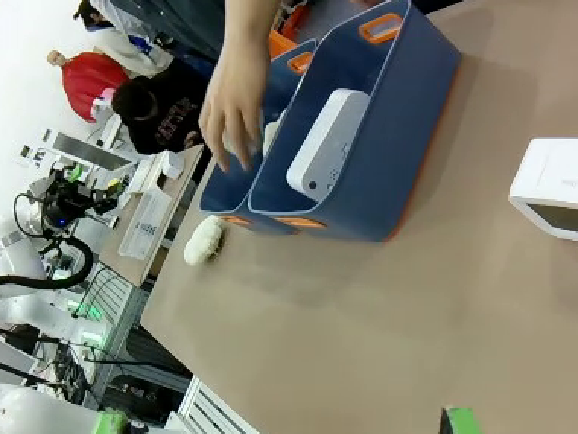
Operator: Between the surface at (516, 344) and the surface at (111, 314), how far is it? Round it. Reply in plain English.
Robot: In the real scene, the surface at (111, 314) and the surface at (516, 344) are separated by 91 inches, point to point.
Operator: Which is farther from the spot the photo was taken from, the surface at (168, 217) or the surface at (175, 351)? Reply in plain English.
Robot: Seen from the camera, of the surface at (168, 217) and the surface at (175, 351) the further one is the surface at (168, 217).
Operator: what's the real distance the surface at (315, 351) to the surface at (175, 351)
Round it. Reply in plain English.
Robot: Between the surface at (315, 351) and the surface at (175, 351), the distance is 17 inches.
